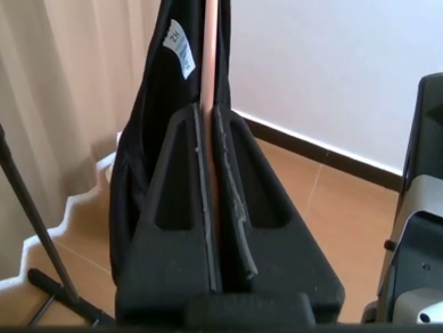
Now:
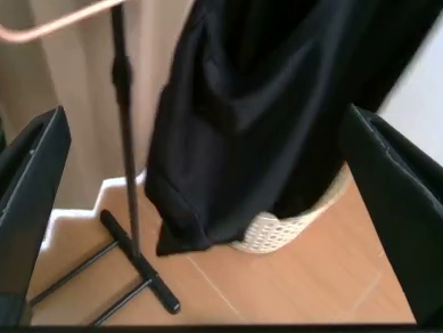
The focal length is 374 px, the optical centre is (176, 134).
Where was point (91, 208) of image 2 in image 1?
[17, 273]
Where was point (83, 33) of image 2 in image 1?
out of view
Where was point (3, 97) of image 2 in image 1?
out of view
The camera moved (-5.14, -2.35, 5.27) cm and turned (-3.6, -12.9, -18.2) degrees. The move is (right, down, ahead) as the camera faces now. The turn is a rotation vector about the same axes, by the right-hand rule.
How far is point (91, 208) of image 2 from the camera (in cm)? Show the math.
Match in image 1: (17, 273)
Lens distortion: small
Corrected for the turn = (17, 273) rotated by (3.6, 12.9, 18.2) degrees = (82, 199)
Shift in x = 82 - 91 = -9 px, too small to triangulate
Depth ≈ 133.4 cm
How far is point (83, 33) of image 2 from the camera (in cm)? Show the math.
Match in image 1: out of view, so can't triangulate
Depth ≈ 84.3 cm
